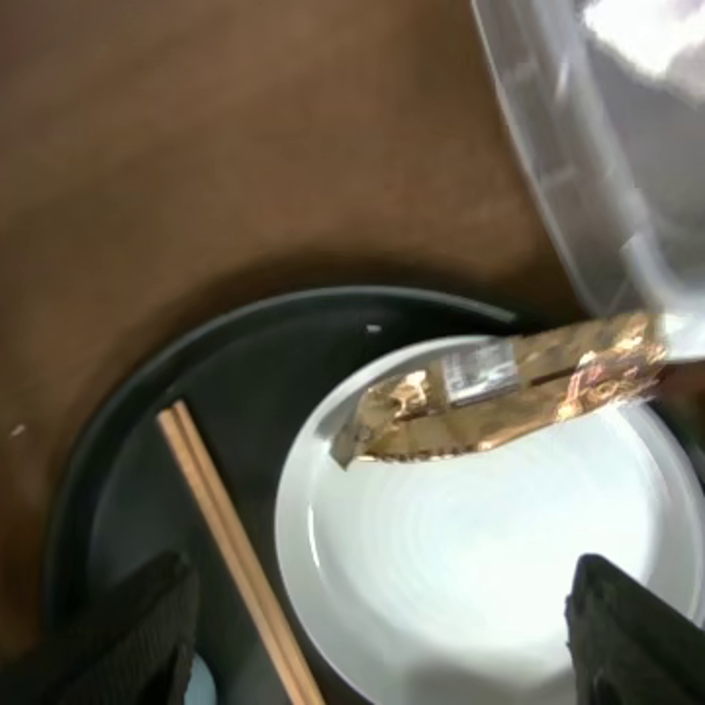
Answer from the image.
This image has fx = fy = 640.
Is the round tray near 259,363 at a distance of more than 0.1 m from the gripper's fingertips, in a straight line? yes
As the image shows it, is the round tray near 259,363 left or right of the white plate near 429,549? left
The white plate near 429,549 doesn't move. Which direction in the frame, up or down, does the round tray near 259,363 have to travel to reach it? down
